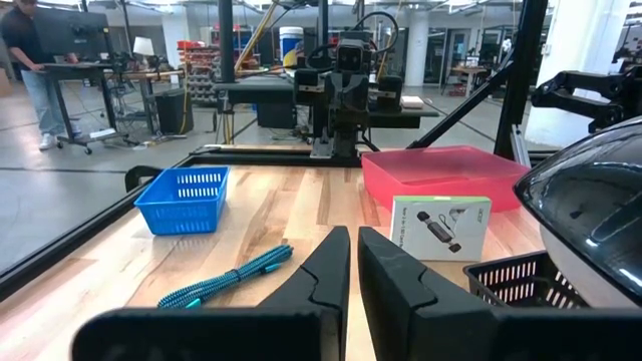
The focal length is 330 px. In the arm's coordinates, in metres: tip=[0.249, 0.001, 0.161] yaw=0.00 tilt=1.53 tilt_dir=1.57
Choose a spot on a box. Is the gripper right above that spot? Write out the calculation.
Box: at (439, 222)
Going straight down, the gripper lands: below the image
Gap right in the image ≈ 0.147 m
Gap up in the image ≈ 0.295 m
Image right, in the arm's axes = (cos(yaw), sin(yaw)) = (cos(0.00), sin(0.00)) = (1.000, 0.000)
Image up, in the arm's axes = (-sin(yaw), cos(yaw)) = (0.000, 1.000)
Move = gap right · image right + gap up · image up = 0.147 · (1.000, 0.000) + 0.295 · (0.000, 1.000) = (0.147, 0.295) m
Target = tip + move = (0.249, 0.001) + (0.147, 0.295) = (0.396, 0.296) m
Distance to move = √(0.147² + 0.295²) = 0.330 m
Lined up (within 0.02 m)? 0.330 ≥ 0.02, so no
